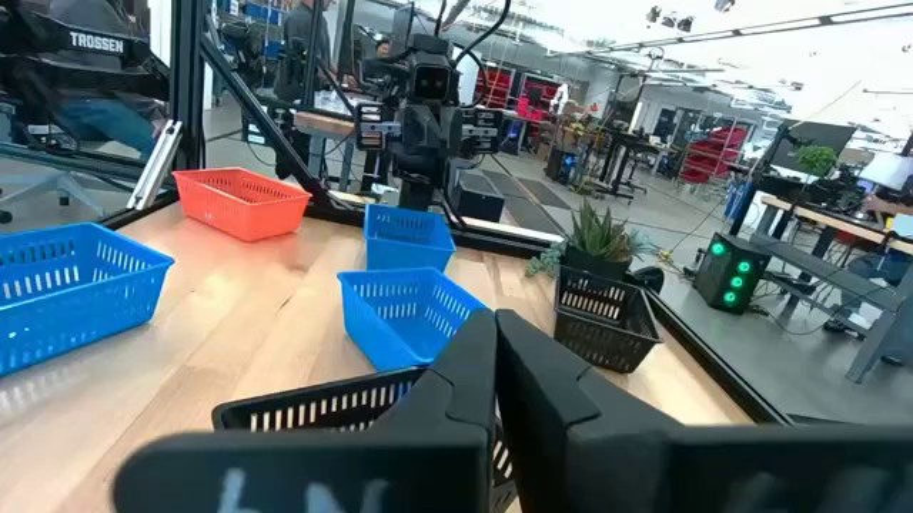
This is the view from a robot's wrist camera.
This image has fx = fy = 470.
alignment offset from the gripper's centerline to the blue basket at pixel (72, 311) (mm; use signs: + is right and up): [-282, -95]
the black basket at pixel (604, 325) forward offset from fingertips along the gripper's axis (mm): 316
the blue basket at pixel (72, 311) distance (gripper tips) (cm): 35.6
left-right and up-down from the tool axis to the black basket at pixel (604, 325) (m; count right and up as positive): [+0.139, -0.174]
